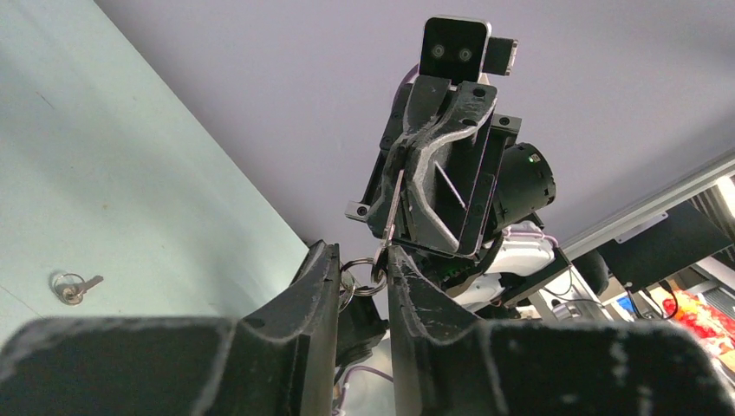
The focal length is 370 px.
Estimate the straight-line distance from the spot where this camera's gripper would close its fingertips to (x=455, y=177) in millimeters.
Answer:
84

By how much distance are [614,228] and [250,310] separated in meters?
0.697

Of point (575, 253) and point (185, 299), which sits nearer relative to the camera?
point (185, 299)

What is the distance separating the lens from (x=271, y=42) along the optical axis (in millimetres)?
666

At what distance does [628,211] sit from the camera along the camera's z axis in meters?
0.722

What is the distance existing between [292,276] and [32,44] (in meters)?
0.471

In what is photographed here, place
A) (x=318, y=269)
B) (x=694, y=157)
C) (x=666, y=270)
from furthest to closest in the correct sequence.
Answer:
(x=666, y=270), (x=694, y=157), (x=318, y=269)

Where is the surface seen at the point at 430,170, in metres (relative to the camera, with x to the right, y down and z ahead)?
(0.026, -0.016, 0.160)

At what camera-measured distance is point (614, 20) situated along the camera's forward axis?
0.609 metres

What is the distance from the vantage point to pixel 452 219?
0.196m

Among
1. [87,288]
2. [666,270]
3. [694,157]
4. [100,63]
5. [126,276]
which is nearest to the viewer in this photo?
[87,288]

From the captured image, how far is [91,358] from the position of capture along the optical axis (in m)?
0.032

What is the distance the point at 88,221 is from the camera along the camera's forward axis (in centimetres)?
39.3

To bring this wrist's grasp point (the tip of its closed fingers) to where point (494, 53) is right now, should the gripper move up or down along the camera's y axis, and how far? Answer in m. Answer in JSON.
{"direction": "up", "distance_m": 0.123}

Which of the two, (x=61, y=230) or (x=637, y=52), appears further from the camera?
(x=637, y=52)

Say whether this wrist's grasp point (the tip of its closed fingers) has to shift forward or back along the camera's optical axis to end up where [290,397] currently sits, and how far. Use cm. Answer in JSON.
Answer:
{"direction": "back", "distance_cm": 9.2}

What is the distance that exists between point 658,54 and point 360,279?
2.273 ft

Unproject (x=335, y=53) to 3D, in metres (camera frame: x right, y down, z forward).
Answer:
(-0.062, -0.277, 0.664)

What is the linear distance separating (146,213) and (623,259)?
3.174 feet

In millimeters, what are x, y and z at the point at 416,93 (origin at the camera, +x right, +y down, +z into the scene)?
(27, -68, 219)

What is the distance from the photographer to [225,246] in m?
0.552

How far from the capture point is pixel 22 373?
3.1 cm

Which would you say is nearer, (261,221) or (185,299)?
(185,299)

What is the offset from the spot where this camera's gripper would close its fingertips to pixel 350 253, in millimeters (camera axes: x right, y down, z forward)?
(-41, 79, 663)

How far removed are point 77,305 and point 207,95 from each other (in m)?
0.480

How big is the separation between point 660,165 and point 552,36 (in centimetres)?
32.1

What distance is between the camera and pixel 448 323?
75 mm
